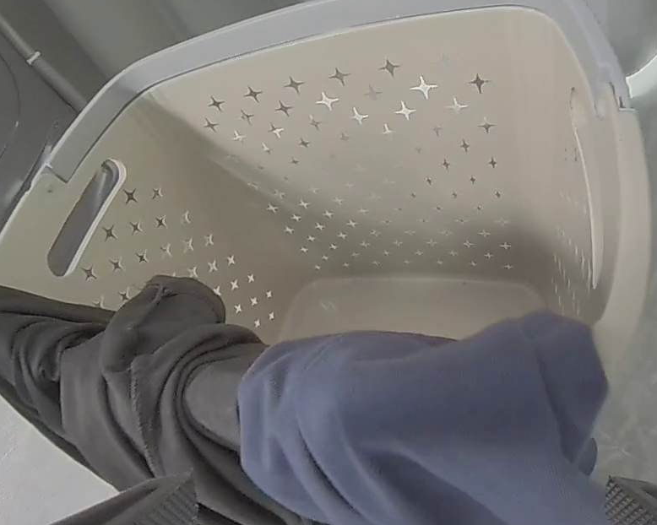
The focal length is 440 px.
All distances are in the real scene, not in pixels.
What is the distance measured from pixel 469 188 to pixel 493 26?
16.1cm

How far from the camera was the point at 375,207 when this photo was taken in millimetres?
444

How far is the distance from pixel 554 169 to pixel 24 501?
0.912 meters

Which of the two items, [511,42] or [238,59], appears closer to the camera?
[511,42]

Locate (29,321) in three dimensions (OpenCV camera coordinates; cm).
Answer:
(-17.4, 3.3, 23.1)

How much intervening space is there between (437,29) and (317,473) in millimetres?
264

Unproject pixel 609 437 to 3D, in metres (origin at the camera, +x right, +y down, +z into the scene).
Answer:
(0.271, 0.175, 0.358)

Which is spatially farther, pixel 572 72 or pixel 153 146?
pixel 153 146

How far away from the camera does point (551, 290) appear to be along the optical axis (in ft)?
1.318

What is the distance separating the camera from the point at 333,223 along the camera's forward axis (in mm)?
491

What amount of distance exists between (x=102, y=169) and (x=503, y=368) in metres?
0.374

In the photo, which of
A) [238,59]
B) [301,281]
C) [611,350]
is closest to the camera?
[611,350]

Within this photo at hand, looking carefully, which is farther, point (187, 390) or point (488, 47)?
point (488, 47)

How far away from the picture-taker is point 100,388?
0.628ft

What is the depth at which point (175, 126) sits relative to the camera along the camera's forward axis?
39.8 cm

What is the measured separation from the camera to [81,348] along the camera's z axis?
212 mm

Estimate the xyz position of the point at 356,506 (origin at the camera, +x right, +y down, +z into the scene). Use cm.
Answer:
(0.8, 8.2, 13.5)

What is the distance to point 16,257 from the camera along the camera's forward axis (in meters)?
0.297

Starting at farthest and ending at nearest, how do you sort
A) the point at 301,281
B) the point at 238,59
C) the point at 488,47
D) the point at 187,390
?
1. the point at 301,281
2. the point at 238,59
3. the point at 488,47
4. the point at 187,390

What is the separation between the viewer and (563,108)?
0.226 m

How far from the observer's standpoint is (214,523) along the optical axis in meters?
0.226

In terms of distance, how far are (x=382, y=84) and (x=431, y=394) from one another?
0.871 ft

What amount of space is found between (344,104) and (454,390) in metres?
0.284
